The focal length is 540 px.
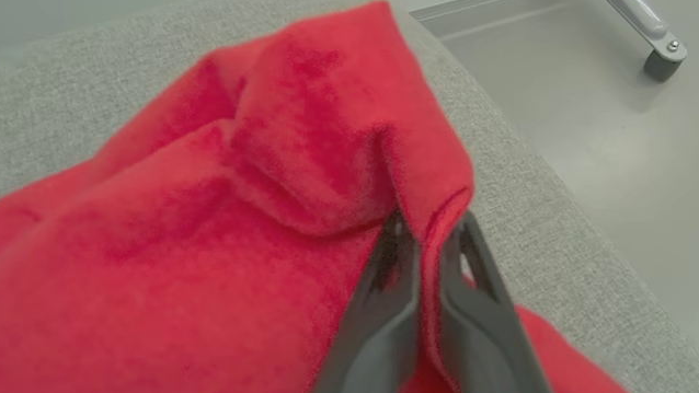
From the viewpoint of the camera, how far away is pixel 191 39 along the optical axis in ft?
0.908

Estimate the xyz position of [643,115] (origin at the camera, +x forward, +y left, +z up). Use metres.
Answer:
(0.758, -0.437, 0.121)

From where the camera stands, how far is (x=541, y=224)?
227mm

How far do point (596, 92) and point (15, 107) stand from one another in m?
0.759

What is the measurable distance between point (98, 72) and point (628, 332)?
0.841ft

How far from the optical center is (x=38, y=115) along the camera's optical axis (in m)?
0.240

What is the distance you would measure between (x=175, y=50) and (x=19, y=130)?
0.077 meters

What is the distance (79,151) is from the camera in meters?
0.226

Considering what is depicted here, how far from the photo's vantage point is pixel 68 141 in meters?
0.230

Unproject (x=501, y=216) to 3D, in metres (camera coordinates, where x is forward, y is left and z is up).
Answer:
(0.223, -0.064, -0.008)

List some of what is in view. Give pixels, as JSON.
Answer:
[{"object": "red garment", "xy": [145, 313]}]

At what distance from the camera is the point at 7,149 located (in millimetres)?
229

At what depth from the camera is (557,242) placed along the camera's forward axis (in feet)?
0.731

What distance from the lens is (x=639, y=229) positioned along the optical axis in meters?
0.657
